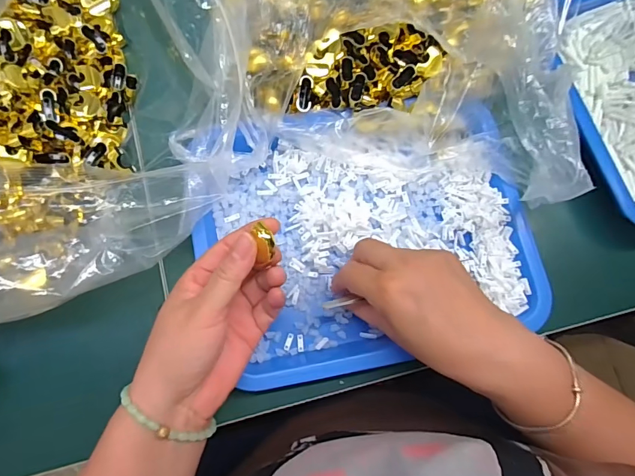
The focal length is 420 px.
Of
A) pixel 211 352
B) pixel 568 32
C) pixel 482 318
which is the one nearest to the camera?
pixel 211 352

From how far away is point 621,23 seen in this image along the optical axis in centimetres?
46.1

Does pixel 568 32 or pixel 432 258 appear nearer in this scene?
pixel 432 258

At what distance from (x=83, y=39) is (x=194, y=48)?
118 millimetres

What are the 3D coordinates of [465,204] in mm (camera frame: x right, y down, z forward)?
(133, -30, 399)

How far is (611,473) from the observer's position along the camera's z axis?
25.6 centimetres

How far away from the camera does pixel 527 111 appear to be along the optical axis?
0.32m

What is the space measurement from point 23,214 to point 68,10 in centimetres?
19.9

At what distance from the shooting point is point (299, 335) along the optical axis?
0.36 meters

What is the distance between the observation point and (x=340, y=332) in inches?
14.41

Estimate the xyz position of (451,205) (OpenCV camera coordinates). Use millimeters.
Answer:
(122, -29, 402)

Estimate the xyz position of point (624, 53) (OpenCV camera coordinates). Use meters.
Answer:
(0.305, -0.185, 0.453)

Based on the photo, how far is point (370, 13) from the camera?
323 mm

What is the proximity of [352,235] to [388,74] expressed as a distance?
0.15 m

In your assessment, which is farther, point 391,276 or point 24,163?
point 24,163

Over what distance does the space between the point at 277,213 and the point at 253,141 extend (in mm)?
68

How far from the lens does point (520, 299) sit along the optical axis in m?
0.37

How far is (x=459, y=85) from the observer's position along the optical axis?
0.37 m

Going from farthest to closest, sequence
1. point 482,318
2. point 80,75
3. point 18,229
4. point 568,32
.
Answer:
point 568,32
point 80,75
point 18,229
point 482,318

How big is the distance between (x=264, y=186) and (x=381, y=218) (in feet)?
0.35

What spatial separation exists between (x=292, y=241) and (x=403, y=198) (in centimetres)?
11.0

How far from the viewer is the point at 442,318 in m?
0.28

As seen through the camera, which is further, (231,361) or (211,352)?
(231,361)
